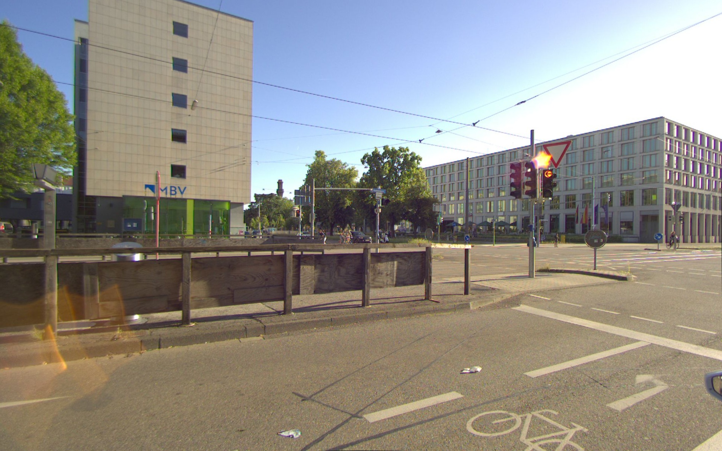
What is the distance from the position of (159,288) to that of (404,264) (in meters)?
4.05

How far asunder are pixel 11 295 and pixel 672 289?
1288 centimetres

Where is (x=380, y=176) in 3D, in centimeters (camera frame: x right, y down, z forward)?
(302, -906, 6679)

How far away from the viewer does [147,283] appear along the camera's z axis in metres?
4.83

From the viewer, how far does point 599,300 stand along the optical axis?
7.87 meters

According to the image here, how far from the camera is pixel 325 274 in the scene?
6.12 meters

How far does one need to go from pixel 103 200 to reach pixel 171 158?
6.74 metres

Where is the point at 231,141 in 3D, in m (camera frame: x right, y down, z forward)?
(-13.63, -8.62, 38.20)

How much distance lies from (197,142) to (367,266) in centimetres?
3539

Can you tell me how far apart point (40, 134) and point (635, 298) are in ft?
111

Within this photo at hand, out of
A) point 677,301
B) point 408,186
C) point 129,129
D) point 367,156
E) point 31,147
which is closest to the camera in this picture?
point 677,301

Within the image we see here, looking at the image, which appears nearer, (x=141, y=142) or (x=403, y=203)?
(x=141, y=142)

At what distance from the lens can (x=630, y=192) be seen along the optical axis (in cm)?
7374

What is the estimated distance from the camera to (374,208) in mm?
73866

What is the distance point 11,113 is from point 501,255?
29876 millimetres

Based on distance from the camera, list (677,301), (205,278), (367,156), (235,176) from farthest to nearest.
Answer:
(367,156) > (235,176) > (677,301) > (205,278)

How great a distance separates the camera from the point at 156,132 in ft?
114

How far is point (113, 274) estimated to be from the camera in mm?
4636

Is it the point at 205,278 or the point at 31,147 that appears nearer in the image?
the point at 205,278

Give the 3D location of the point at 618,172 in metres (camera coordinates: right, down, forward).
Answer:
(52.26, -10.96, 76.09)

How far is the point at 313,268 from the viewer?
606 centimetres

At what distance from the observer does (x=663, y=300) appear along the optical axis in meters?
7.99

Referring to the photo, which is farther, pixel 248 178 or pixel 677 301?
pixel 248 178
